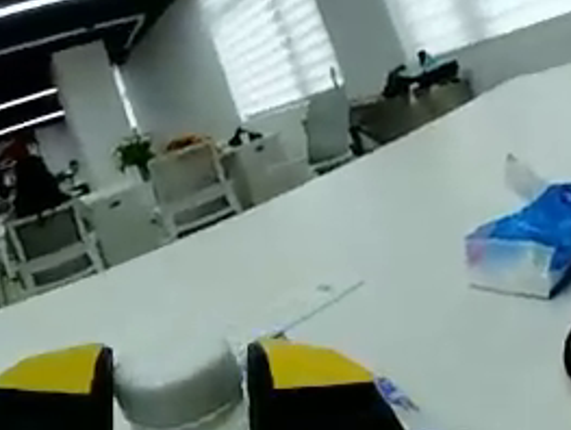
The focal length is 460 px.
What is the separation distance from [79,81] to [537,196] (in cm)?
449.1

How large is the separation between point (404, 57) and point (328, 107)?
595 millimetres

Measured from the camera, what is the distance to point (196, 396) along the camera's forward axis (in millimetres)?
108

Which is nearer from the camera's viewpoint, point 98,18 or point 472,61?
point 472,61

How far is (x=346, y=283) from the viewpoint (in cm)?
56.5

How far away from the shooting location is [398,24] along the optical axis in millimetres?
2623

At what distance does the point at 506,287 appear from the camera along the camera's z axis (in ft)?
1.333

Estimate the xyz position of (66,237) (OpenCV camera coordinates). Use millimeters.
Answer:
(-1303, 171, 2554)

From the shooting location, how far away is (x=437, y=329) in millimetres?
404

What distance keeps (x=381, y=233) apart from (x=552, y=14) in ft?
6.329

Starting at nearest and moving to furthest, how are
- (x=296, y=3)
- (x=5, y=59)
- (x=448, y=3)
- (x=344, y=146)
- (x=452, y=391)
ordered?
(x=452, y=391), (x=448, y=3), (x=344, y=146), (x=296, y=3), (x=5, y=59)

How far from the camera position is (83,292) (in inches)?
33.70

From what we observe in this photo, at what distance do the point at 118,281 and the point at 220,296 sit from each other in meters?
0.338

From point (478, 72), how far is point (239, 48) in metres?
2.396

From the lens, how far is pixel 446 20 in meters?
2.358

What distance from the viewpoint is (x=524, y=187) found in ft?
1.409

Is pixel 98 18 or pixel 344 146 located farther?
pixel 98 18

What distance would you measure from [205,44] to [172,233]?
2.395 meters

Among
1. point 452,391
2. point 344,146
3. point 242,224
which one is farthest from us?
point 344,146

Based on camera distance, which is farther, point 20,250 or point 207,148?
point 207,148

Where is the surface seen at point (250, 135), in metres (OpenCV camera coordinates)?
(-0.270, -0.616, 3.556)

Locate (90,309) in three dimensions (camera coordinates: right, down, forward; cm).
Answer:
(-33.0, 17.5, 74.2)

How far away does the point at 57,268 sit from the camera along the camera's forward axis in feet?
8.379
